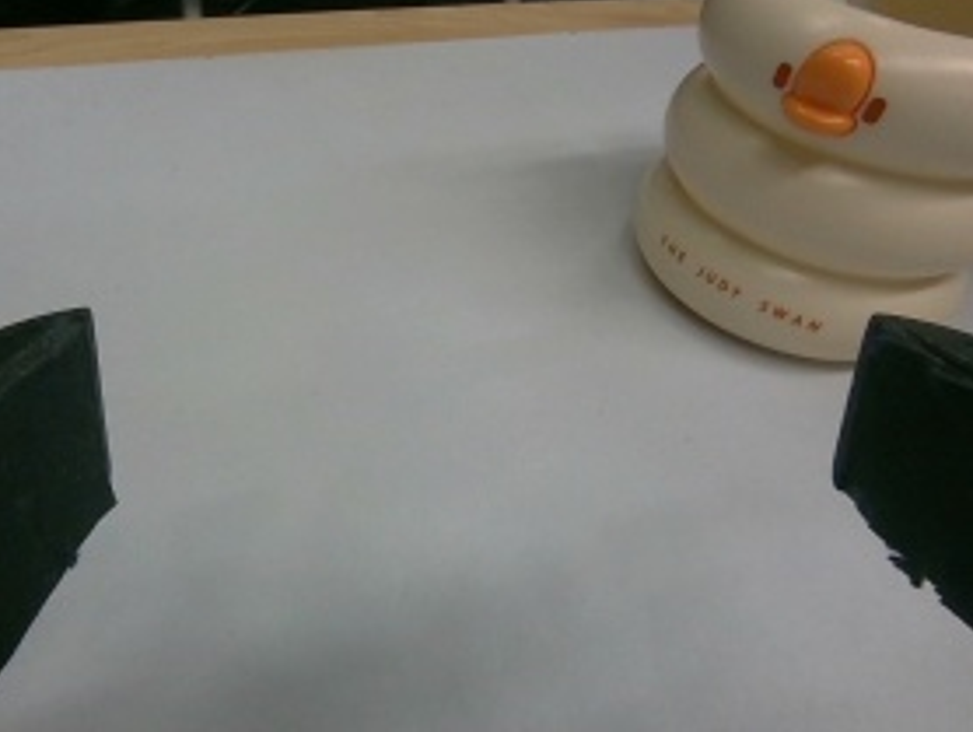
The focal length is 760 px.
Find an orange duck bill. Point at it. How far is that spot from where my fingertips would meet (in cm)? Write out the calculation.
Where the fingertips would meet: at (464, 363), depth ≈ 11.4 cm
Orange duck bill: at (827, 85), depth ≈ 17.9 cm
Forward = object depth − fingertip depth = 17.9 − 11.4 = 6.5 cm
Right of the fingertips ≈ 9.2 cm
Down from the fingertips ≈ -6.1 cm
Distance = √(forward² + right² + down²) = √(6.5² + 9.2² + (-6.1)²) = 12.8 cm
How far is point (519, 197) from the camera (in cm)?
29.0
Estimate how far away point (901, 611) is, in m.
0.174
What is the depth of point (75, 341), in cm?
8.1
